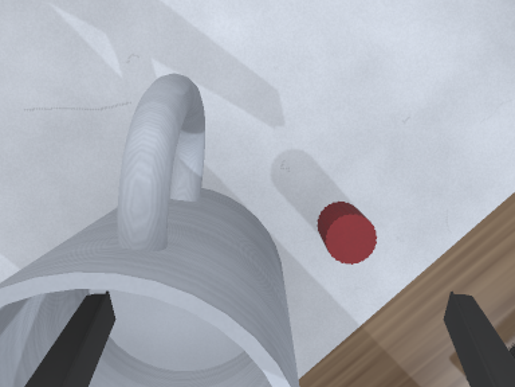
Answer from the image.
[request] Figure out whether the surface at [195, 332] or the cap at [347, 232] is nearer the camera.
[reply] the cap at [347, 232]
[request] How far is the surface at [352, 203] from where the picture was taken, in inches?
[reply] 7.2in
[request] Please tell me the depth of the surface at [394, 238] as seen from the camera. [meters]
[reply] 0.186m
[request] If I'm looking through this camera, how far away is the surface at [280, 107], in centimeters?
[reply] 17.9cm
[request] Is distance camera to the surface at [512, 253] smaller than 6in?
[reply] no
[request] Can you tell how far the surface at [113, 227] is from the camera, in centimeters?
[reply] 11.7cm
